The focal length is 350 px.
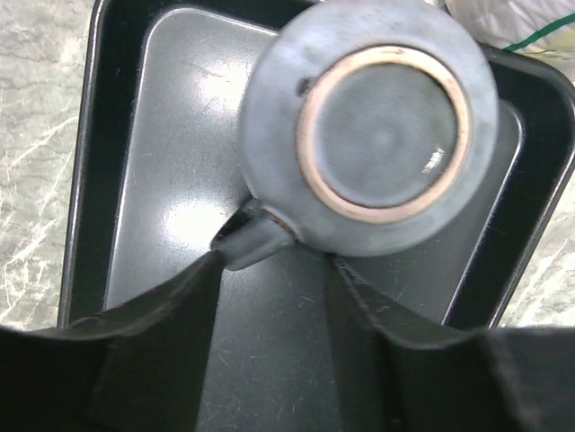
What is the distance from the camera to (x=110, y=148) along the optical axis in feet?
0.607

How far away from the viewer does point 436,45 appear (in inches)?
4.43

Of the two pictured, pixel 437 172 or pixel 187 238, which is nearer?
pixel 437 172

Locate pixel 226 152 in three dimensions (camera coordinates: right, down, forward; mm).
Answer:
(-33, -36, 194)

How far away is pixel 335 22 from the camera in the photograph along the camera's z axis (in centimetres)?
11.1

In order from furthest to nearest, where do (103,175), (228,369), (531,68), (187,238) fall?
(228,369)
(187,238)
(103,175)
(531,68)

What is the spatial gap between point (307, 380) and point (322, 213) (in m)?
0.152

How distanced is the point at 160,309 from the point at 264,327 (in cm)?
14.7

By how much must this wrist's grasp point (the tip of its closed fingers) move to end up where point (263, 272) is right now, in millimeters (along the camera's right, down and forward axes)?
(-8, 15, 65)

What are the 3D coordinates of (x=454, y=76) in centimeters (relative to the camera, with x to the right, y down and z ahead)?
(5.5, -4.6, 11.4)

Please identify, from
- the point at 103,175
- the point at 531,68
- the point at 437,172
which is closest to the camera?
the point at 437,172

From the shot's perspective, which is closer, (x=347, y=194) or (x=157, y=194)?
(x=347, y=194)

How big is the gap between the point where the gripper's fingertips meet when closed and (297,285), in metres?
0.072

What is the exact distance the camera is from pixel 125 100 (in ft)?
0.599

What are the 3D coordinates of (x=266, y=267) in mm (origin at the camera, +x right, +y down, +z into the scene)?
(-12, 30, 213)

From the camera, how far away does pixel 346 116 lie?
0.391ft

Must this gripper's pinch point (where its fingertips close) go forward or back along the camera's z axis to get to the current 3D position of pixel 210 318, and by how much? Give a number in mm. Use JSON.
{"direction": "back", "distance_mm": 21}

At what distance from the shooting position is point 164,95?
18.5 cm

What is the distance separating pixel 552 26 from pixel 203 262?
5.85 inches

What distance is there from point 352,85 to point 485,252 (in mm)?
142

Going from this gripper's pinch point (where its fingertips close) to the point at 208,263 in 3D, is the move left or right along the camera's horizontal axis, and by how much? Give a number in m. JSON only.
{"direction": "left", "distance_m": 0.022}

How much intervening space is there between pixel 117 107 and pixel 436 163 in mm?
157

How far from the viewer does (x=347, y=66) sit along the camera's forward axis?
0.113m

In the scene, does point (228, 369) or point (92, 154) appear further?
point (228, 369)

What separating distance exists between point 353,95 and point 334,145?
1.7 cm

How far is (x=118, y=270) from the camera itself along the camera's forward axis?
0.212 meters

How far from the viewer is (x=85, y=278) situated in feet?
0.647
